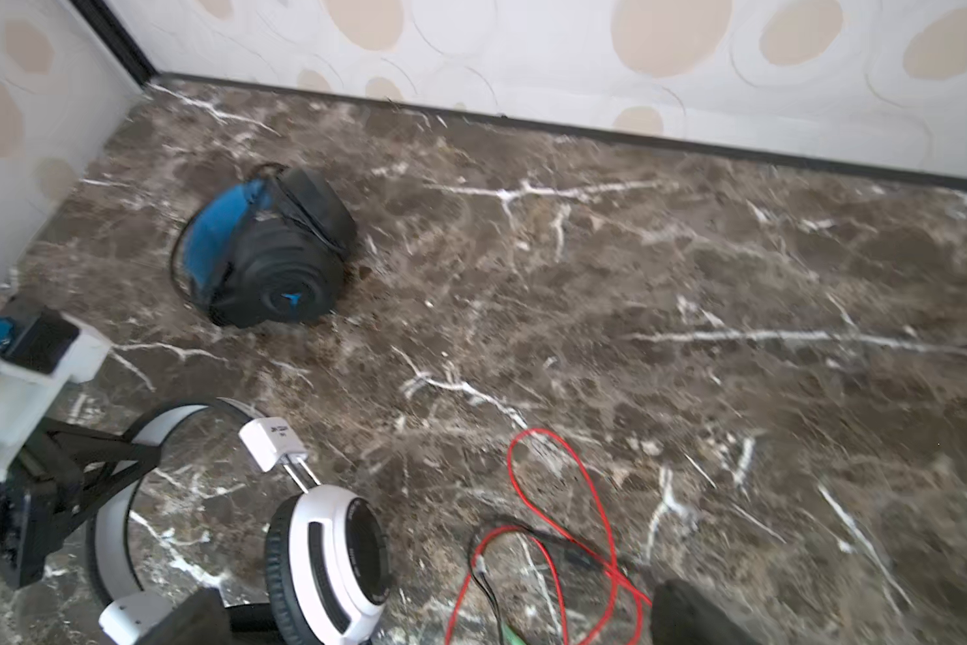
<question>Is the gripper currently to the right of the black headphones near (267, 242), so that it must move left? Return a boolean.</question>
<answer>True</answer>
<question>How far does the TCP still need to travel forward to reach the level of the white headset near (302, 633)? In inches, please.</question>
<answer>Around 4in</answer>
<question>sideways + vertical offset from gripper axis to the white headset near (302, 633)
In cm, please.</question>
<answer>Left by 8cm; down by 16cm</answer>
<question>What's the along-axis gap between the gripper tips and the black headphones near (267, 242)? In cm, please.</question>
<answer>Around 34cm</answer>
